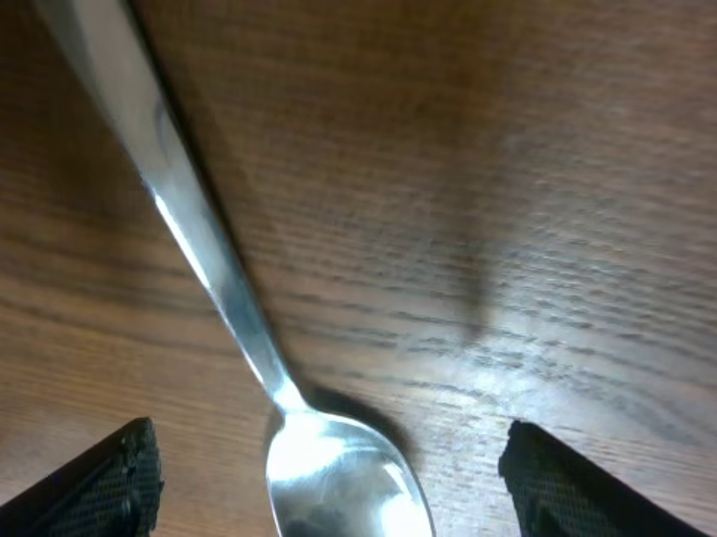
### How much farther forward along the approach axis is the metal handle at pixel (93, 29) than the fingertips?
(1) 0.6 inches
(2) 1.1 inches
2

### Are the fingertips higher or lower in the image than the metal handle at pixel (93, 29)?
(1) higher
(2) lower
2

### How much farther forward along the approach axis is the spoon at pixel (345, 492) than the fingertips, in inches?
0.8 inches

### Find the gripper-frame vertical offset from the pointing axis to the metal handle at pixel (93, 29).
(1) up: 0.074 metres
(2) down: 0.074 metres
1

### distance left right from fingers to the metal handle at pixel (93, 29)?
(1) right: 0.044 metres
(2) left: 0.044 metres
2

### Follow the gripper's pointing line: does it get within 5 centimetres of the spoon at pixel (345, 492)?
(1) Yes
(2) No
1

